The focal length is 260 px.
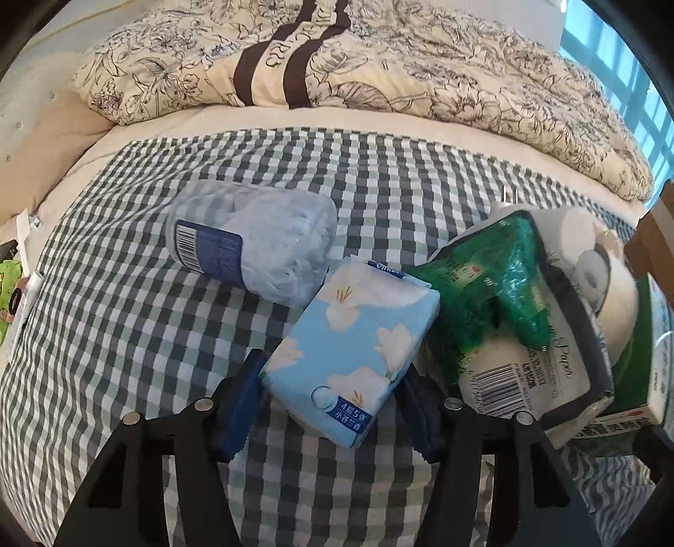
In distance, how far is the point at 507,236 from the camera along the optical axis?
0.337 feet

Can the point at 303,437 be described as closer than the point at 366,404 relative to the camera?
No

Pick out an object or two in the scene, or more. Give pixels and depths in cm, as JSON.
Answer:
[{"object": "tissue pack", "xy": [352, 358], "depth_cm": 9.1}, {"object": "checked cloth", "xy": [127, 337], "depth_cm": 13.3}, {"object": "floral quilt", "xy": [379, 72], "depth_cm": 26.3}, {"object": "green packet", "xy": [485, 290], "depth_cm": 9.2}]

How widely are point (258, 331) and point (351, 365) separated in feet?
0.23

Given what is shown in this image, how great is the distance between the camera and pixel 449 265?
0.372ft

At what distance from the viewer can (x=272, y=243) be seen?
119 millimetres

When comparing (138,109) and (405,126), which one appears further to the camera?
(138,109)

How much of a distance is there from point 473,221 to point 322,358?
6.82 inches

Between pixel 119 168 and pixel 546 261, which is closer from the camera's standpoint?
pixel 546 261

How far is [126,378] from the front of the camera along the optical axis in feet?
0.39

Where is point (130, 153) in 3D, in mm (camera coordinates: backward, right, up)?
(-243, -268, 185)

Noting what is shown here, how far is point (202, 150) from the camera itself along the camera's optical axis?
23.8 cm

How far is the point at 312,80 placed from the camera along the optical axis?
0.28m

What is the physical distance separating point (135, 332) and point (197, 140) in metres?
0.24

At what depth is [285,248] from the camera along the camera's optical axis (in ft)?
0.41

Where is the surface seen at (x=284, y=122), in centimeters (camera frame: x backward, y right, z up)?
(-28.2, -5.5, 21.4)

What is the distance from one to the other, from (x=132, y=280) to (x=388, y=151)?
25.8 cm

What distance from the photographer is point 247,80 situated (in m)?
0.29
